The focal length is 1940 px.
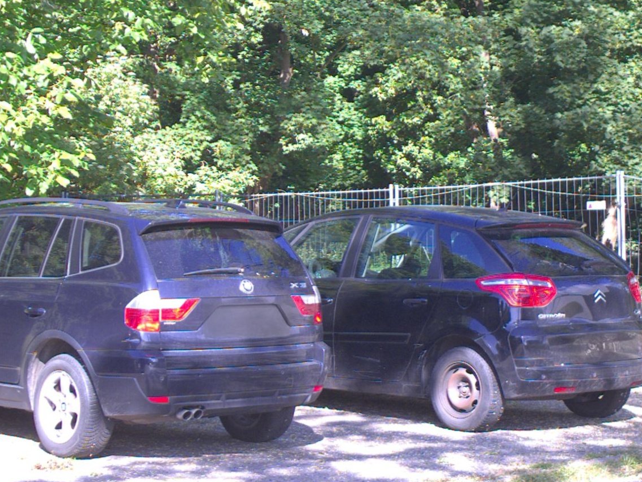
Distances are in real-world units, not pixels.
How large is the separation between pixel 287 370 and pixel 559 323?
99.7 inches

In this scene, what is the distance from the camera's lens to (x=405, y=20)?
3496 cm

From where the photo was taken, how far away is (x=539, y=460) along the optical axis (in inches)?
521

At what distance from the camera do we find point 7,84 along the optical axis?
20250 millimetres

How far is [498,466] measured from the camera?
12.9 meters

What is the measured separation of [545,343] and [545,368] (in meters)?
0.19

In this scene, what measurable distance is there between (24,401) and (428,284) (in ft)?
11.0

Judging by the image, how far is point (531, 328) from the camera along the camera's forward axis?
1415cm

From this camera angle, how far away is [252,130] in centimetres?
3651

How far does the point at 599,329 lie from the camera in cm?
1438

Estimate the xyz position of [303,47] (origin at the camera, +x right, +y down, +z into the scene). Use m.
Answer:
(-0.36, -3.92, 39.74)

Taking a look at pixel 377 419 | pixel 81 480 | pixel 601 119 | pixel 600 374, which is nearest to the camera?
pixel 81 480

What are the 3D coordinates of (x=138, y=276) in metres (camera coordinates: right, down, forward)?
(-1.14, 0.22, 12.12)

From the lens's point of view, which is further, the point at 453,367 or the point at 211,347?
the point at 453,367

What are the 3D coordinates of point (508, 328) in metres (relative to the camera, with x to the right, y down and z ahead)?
(1.36, 0.63, 14.15)

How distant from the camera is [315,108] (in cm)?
3801

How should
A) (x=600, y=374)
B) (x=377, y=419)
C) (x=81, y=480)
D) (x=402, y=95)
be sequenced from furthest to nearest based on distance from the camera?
(x=402, y=95)
(x=377, y=419)
(x=600, y=374)
(x=81, y=480)

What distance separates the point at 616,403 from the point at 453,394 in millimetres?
1557

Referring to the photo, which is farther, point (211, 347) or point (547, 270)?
point (547, 270)

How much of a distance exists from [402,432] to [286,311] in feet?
7.56

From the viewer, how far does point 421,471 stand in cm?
1251

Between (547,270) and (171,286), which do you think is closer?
(171,286)

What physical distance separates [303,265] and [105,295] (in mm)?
1337
